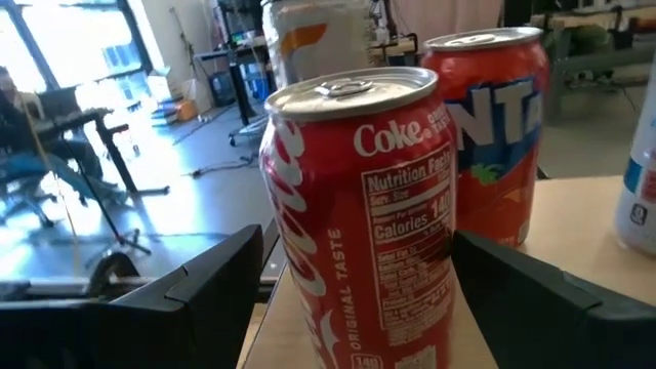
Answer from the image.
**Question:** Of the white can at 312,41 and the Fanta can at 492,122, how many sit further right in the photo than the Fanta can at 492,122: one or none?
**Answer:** None

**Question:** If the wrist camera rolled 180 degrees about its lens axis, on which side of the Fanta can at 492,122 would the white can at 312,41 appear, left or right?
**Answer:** Right

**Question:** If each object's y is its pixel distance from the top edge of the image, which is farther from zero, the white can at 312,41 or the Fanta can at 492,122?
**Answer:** The Fanta can

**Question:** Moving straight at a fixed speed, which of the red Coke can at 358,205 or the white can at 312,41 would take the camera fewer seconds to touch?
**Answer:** The red Coke can

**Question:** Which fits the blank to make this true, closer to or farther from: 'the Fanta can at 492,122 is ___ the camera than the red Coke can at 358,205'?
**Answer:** Farther from

